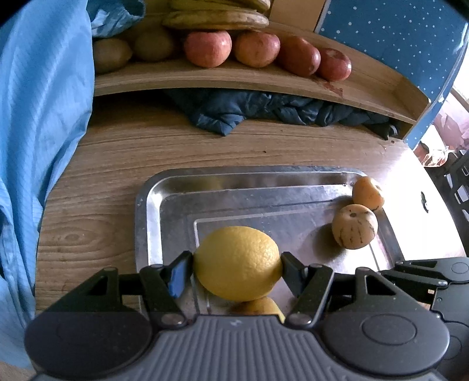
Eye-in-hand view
Question: Depth comparison between the wooden shelf located at (249,80) and the wooden table located at (97,175): which is farther?
A. the wooden table
B. the wooden shelf
Answer: B

Question: When you look at this picture and think about how far things are from the camera, which would you say is nearer, the dark blue cloth located at (263,110) or the yellow lemon located at (236,262)?
A. the dark blue cloth
B. the yellow lemon
Answer: B

Question: Find the depth of the steel tray located at (147,205).
A. 623 millimeters
B. 1131 millimeters
C. 189 millimeters
D. 343 millimeters
Answer: C

Question: Kindly provide the distance between the yellow lemon located at (236,262) and the wooden table located at (97,175).
A. 60 millimeters
B. 131 millimeters
C. 89 millimeters
D. 194 millimeters
Answer: D

Question: Looking at the picture, what's the actual width of the yellow lemon located at (236,262)?
A. 57 millimeters
B. 26 millimeters
Answer: A

